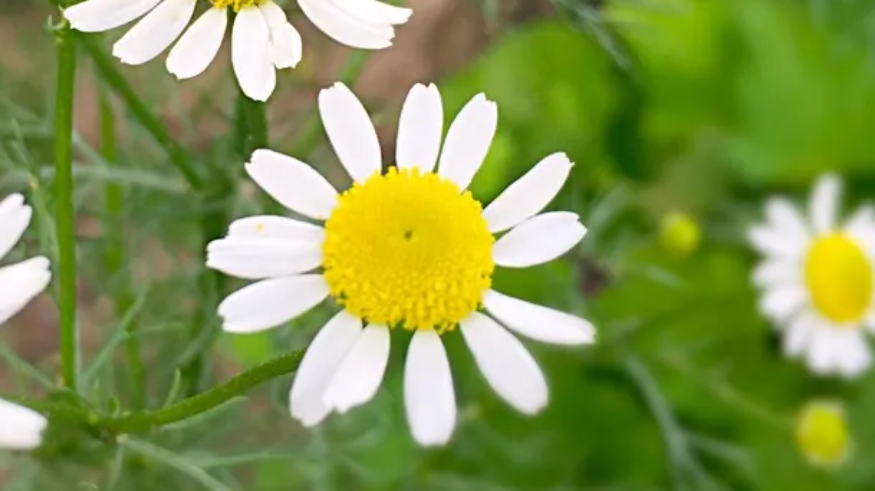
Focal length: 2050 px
the white daisy flower at (403, 262) depth value ... 4 inches
sensor-to-surface at (426, 362) distance ... 4 inches
the surface at (266, 3) depth value ... 4 inches
the surface at (471, 309) observed depth ... 4 inches
the surface at (342, 310) camera range ... 4 inches
